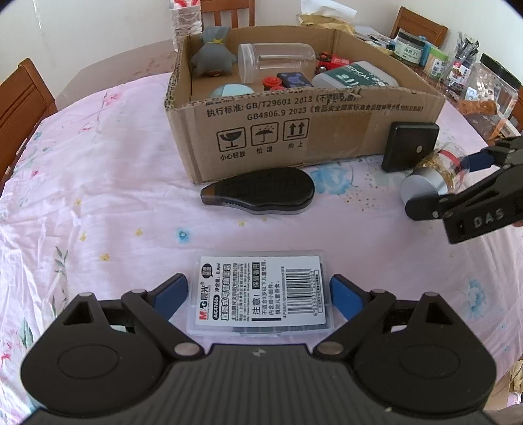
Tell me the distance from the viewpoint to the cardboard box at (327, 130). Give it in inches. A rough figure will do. approximately 7 in
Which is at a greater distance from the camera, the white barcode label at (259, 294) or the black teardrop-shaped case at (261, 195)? the black teardrop-shaped case
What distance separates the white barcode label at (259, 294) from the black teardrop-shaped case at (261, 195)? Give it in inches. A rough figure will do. approximately 3 in
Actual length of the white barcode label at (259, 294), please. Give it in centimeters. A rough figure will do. approximately 8 cm
